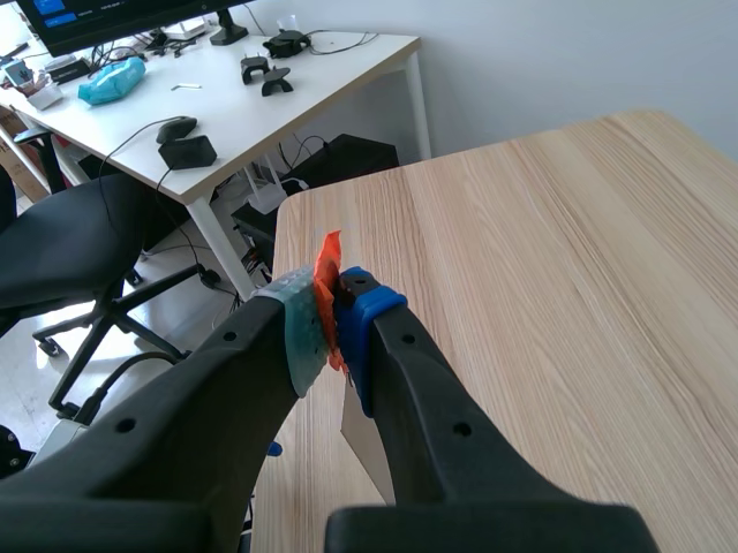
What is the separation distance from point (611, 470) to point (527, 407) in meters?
0.079

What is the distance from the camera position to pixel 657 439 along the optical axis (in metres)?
0.353

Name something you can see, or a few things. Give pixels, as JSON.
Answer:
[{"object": "grey flat metal plate", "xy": [370, 444]}]

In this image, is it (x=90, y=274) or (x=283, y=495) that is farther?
(x=90, y=274)

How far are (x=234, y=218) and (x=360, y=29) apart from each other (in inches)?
23.92

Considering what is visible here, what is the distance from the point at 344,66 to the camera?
1058 millimetres

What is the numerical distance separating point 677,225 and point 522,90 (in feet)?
2.090

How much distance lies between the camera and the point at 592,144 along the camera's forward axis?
0.637m

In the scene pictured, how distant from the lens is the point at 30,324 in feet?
5.960

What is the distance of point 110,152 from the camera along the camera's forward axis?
1.005 meters

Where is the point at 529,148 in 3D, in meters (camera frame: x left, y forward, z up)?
(-0.226, 0.664, 0.187)

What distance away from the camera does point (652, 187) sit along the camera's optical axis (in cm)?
55.0

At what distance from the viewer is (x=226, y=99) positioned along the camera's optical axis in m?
1.069

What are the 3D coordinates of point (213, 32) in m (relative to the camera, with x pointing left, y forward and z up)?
(0.553, 1.518, 0.822)

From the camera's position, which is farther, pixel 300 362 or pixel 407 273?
pixel 407 273

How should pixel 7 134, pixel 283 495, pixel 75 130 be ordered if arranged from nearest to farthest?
pixel 283 495 < pixel 75 130 < pixel 7 134

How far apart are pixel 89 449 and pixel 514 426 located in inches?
14.98

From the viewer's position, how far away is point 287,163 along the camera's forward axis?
1691 millimetres
